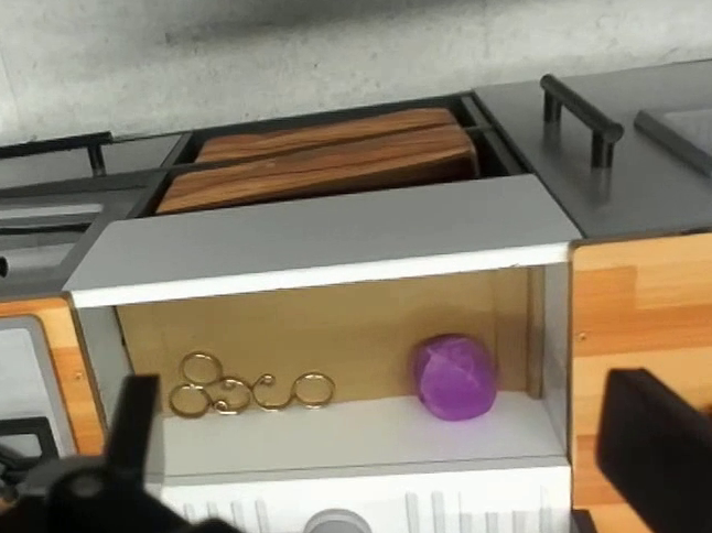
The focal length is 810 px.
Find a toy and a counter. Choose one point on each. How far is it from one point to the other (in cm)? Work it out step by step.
Toy: at (457, 377), depth ~ 61.7 cm
Counter: at (681, 304), depth ~ 50.1 cm
Offset in the image plane ~ 12.0 cm
Depth offset = 61.7 - 50.1 = 11.6 cm
Total distance = sqrt(offset in the image plane**2 + depth offset**2) = sqrt(12.0**2 + 11.6**2) = 16.7 cm
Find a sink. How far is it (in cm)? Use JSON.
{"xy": [336, 447], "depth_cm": 62.7}
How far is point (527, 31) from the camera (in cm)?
100.6
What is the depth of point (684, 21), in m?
0.977
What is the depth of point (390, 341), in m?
0.634
